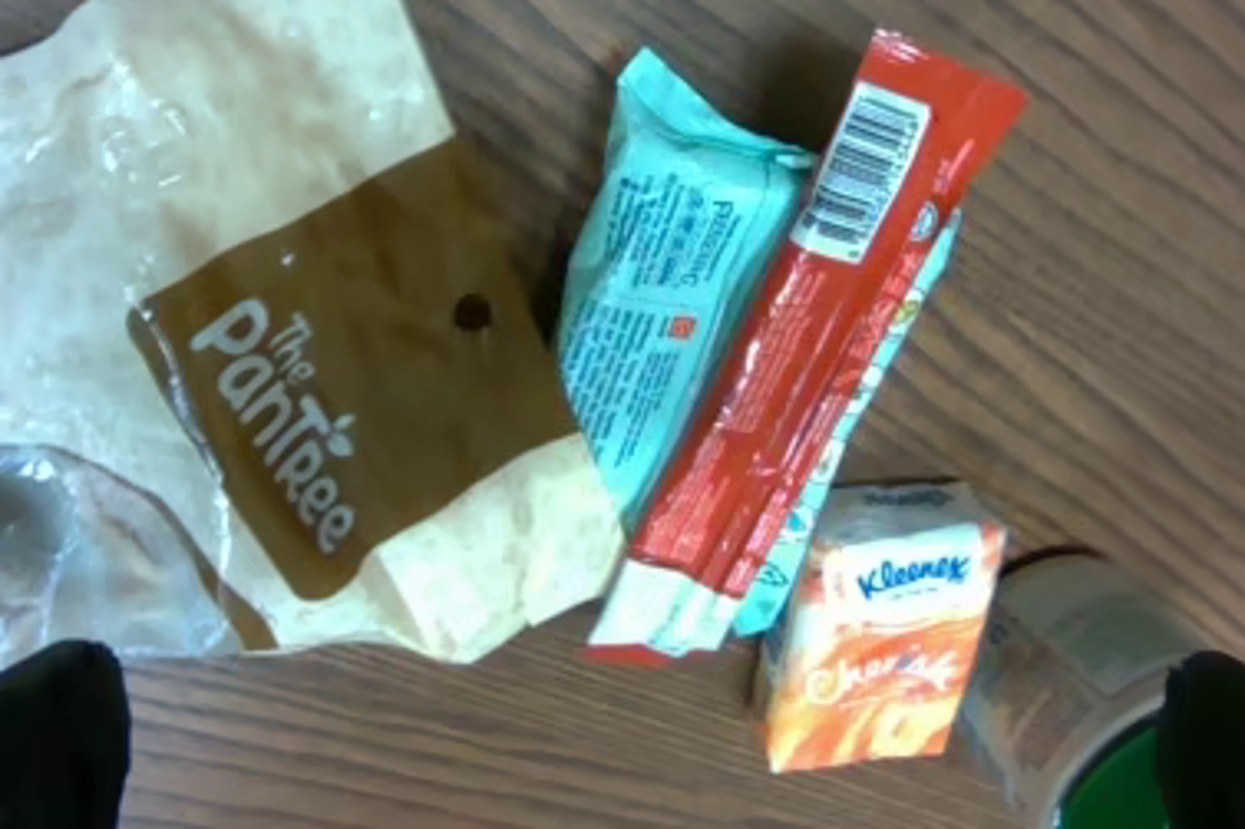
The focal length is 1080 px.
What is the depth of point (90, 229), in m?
0.178
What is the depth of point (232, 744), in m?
0.262
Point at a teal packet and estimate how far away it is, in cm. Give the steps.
Location: (668, 298)
Endpoints: (573, 257), (731, 339)
Span in pixels = √((731 - 573)² + (339 - 257)²) = 178 px
Real span ≈ 3.7 cm
Depth = focal length × real span / span in pixels = 1080 × 3.7 / 178 = 22.4 cm
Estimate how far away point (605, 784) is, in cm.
29.9
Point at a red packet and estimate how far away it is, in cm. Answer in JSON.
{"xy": [810, 331], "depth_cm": 21.2}
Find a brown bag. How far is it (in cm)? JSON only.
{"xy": [265, 348], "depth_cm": 18.6}
